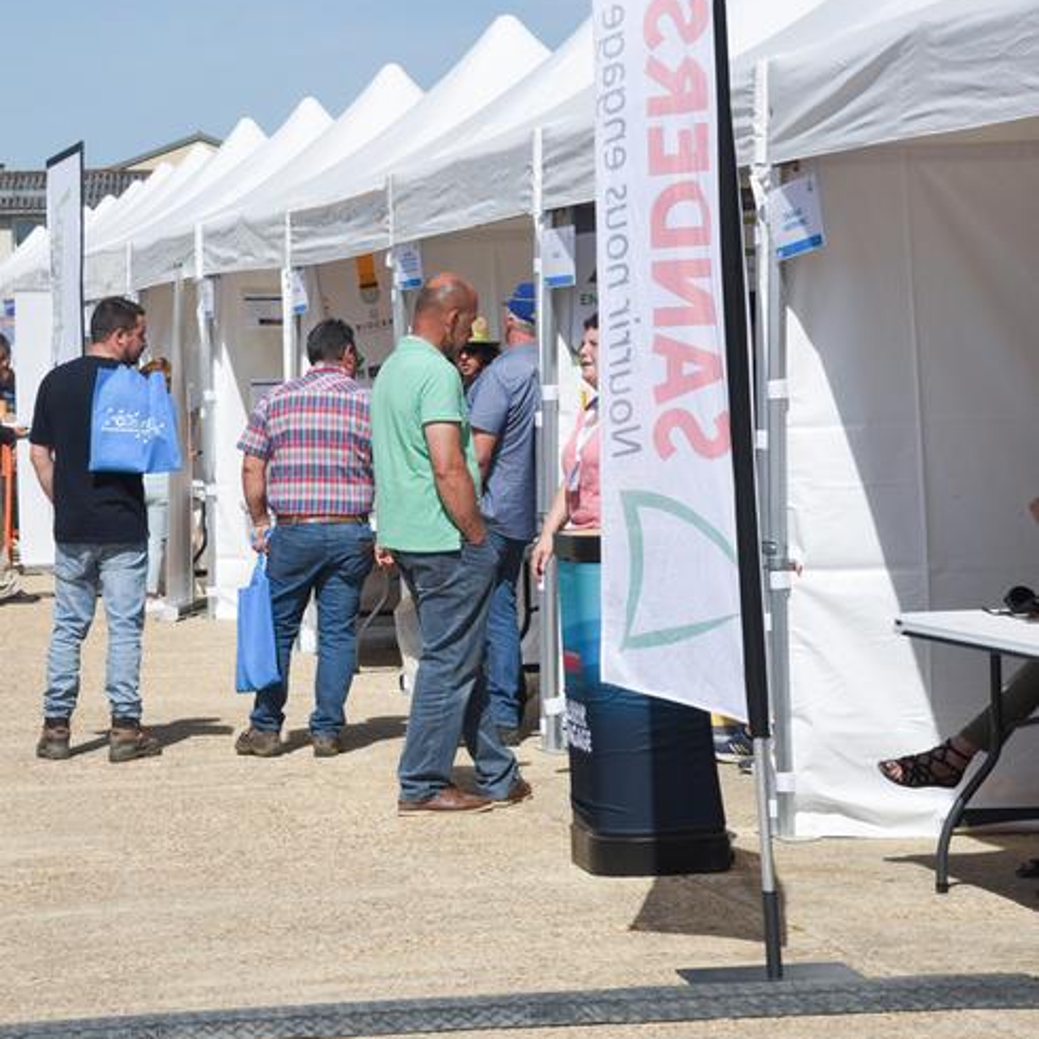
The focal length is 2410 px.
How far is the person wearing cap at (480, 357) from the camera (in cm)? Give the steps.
Edges: (480, 315), (467, 399)
Actual size ~ 38.8 cm
Apparent size = sqrt((480 - 467)**2 + (399 - 315)**2) = 85 px
Depth = focal length * actual size / apparent size = 2410 * 38.8 / 85 = 1100.1 cm
